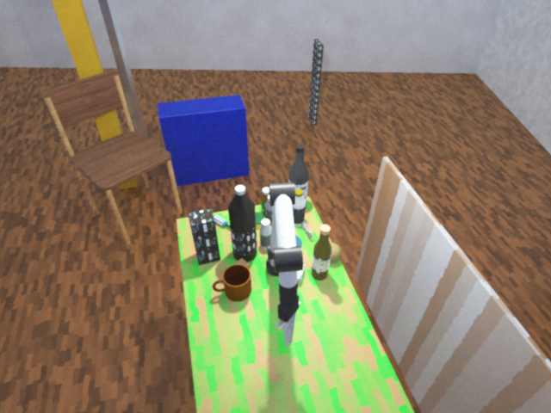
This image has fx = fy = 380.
From where the picture was taken, the box at pixel x=204, y=236 is about 1.3 meters away.
Along the camera's viewing axis, the bottle at pixel x=265, y=233 is 1.4 meters out.
A string stretched from the bottle at pixel x=265, y=233 to the mug at pixel x=236, y=278 would measure 0.2 meters.
From the lens, the mug at pixel x=236, y=278 is about 1.3 meters away.
The camera sees pixel x=318, y=369 at a depth of 1.1 meters.
When pixel x=242, y=297 and pixel x=226, y=243 are compared by distance to the camera, the closer is pixel x=242, y=297.
The camera depth at pixel x=127, y=85 is 2.4 meters.
Between pixel x=226, y=243 and the box at pixel x=204, y=236, the distance is 0.2 meters.
